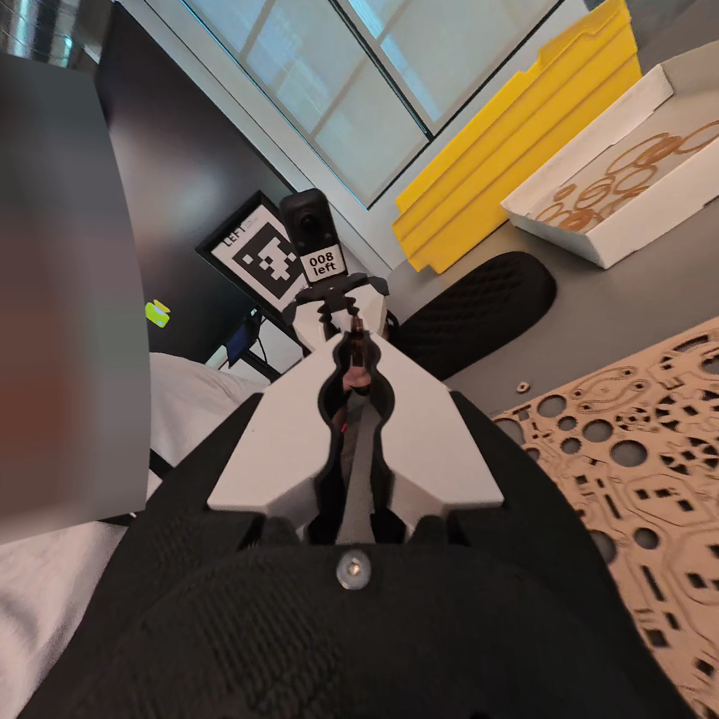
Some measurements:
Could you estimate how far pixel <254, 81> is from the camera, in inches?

92.0 inches

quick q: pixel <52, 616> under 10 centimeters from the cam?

Nope

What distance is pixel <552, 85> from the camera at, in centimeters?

30.8 centimeters

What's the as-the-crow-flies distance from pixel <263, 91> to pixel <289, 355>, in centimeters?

204.9 centimeters

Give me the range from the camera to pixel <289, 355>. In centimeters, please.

264.9 centimeters

